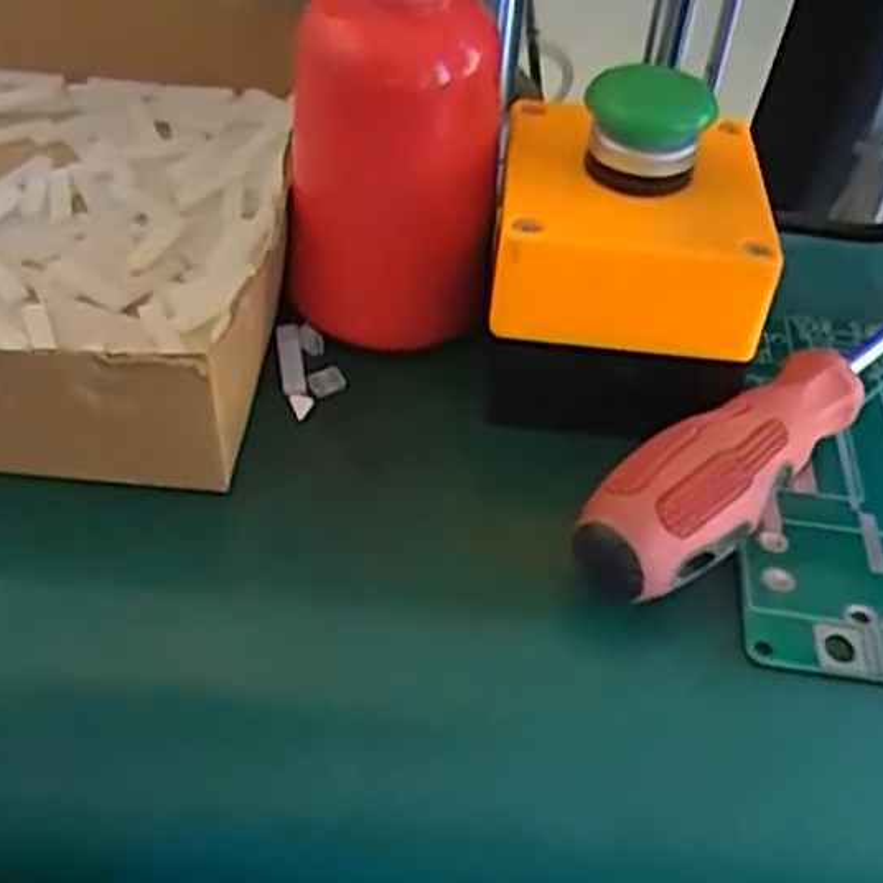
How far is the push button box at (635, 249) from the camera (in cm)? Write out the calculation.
Opposite edges: (631, 63), (628, 435)
Physical size ≈ 10.4 cm
Apparent size = sqrt((631 - 628)^2 + (435 - 63)^2) = 372 px
Focal length ≈ 1110 px
Depth = focal length * physical size / apparent size = 1110 * 10.4 / 372 = 31.0 cm
